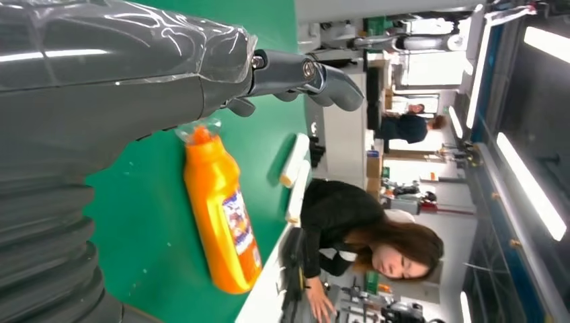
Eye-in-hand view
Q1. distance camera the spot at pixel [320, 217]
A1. 96.9cm

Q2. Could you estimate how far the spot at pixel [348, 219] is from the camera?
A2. 97.8cm

